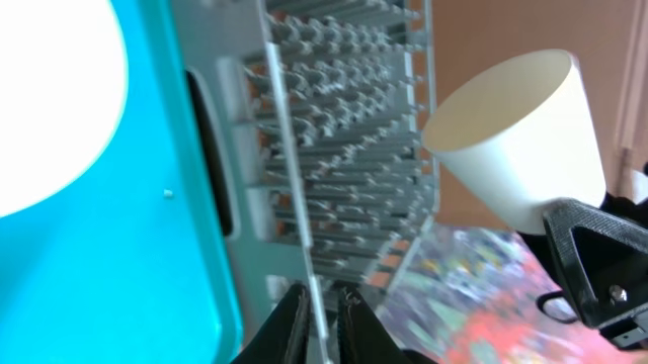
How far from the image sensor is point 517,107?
0.512 ft

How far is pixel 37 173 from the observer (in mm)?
184

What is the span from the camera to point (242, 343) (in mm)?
352

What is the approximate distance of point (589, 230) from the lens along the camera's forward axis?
17.2 cm

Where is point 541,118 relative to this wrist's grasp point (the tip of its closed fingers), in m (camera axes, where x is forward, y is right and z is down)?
(0.054, 0.100, -0.063)

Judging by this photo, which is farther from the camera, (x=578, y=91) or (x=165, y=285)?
(x=165, y=285)

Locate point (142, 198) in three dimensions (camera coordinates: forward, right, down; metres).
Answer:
(0.253, -0.141, 0.012)

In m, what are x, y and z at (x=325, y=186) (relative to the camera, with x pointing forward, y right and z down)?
(0.442, 0.001, 0.004)

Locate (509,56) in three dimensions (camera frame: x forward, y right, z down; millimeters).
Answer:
(718, 408, -281)

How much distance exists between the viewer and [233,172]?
0.28 meters

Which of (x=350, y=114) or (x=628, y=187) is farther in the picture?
(x=628, y=187)

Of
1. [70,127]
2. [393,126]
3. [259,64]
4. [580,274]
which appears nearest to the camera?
[580,274]

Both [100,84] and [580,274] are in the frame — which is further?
[100,84]

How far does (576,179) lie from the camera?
165mm

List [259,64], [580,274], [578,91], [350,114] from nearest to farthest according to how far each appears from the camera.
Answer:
[578,91]
[580,274]
[259,64]
[350,114]

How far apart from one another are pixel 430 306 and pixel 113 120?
3.397ft

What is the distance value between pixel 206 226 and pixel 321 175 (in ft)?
0.62

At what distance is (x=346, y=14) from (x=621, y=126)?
0.63 meters

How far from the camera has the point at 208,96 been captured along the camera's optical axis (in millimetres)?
265

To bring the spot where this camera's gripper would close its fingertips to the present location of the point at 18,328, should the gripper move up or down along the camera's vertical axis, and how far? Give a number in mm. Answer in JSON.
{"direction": "down", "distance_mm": 51}

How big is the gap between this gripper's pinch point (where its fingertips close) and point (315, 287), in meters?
0.20

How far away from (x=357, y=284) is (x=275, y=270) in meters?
0.21

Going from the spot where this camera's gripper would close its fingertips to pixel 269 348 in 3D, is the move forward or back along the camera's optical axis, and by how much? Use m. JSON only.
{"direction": "back", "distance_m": 0.036}

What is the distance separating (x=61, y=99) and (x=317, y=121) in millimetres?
286

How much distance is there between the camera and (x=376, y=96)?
58.6 centimetres

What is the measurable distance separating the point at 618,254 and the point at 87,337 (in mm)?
331

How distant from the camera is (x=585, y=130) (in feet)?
0.53
